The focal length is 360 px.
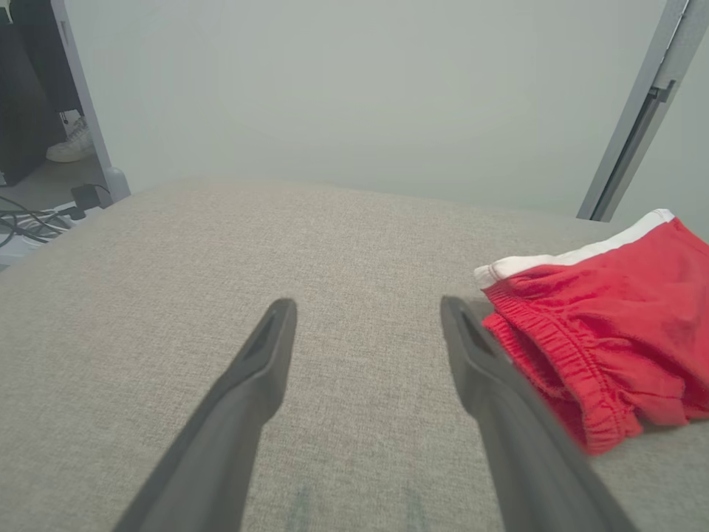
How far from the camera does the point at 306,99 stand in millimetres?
625

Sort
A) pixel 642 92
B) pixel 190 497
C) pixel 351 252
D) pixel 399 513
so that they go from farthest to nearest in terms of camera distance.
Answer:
pixel 642 92 > pixel 351 252 > pixel 399 513 > pixel 190 497

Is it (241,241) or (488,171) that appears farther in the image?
(488,171)

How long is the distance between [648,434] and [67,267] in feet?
1.320

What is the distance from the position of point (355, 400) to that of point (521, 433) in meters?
0.140

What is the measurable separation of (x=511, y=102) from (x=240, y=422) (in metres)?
0.651

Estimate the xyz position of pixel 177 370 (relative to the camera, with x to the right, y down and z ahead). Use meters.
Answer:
(-0.098, 0.058, 0.209)

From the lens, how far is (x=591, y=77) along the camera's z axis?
54.1cm

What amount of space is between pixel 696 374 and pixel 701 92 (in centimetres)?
62.4

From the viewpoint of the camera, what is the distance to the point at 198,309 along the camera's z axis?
0.248 metres

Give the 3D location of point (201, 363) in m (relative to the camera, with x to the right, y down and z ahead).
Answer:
(-0.086, 0.055, 0.212)

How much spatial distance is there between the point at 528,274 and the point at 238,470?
193mm

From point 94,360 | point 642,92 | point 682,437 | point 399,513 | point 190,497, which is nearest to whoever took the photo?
point 190,497

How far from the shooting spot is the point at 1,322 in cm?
24.4

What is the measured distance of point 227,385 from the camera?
2.98 inches

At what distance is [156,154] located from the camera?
73.2cm

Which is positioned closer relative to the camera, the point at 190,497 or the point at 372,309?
the point at 190,497

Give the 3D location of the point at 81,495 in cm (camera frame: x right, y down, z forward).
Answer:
(-11.7, 9.9, 16.0)

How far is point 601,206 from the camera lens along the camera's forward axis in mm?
669

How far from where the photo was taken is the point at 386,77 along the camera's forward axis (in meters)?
0.587

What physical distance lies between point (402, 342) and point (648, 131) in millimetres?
640

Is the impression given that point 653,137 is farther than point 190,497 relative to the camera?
Yes

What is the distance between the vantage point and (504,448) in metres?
0.064
